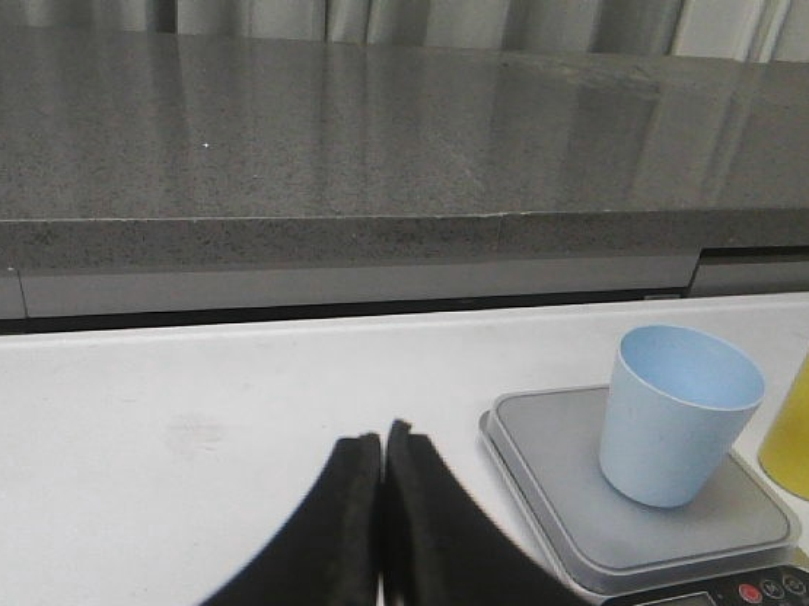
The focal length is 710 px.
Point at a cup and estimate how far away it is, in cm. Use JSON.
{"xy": [677, 443], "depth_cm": 37.0}
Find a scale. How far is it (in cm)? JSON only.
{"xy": [712, 576], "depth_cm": 38.5}
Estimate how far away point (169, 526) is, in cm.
41.2
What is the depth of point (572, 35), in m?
1.179
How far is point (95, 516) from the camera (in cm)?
41.3
